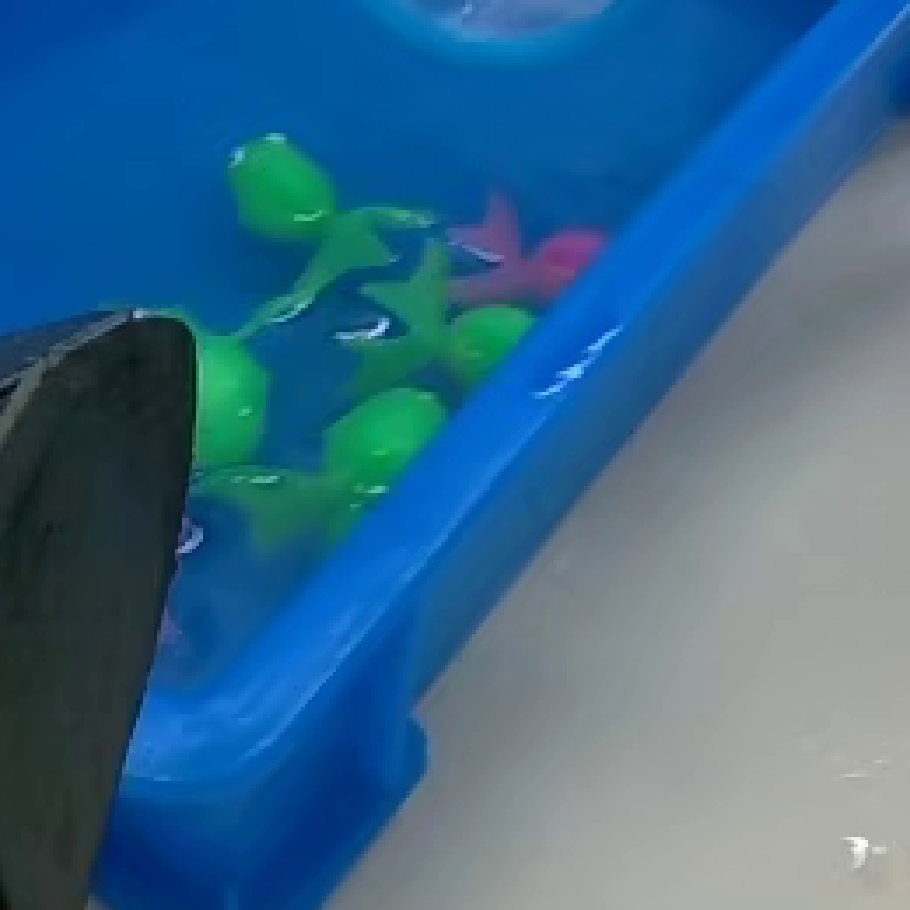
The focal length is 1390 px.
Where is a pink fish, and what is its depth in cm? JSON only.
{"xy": [523, 278], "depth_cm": 25.0}
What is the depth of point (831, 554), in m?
0.241
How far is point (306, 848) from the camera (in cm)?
18.7
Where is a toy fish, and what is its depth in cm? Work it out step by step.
Pixel: (281, 190)
Opposite edges: (256, 141), (334, 282)
Apparent span = √((334 − 256)² + (282 − 141)²) = 161 px
True span ≈ 2.8 cm
Distance from the camera = focal length × true span / apparent span = 1390 × 2.8 / 161 = 24.2 cm
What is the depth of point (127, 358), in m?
0.084
